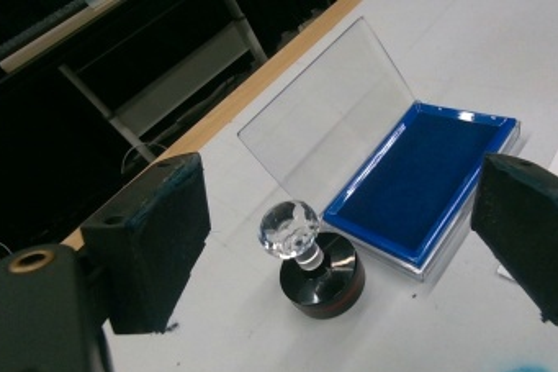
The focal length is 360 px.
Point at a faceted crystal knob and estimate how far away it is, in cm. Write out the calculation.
Position in the image: (290, 225)
Endpoints: (284, 258), (307, 205)
Apparent span = √((307 − 284)² + (258 − 205)²) = 58 px
Actual span ≈ 3.1 cm
Depth = focal length × actual span ÷ apparent span = 360 × 3.1 ÷ 58 = 19.2 cm
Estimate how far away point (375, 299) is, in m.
0.219
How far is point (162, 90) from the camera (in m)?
1.608
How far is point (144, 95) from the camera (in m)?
1.566
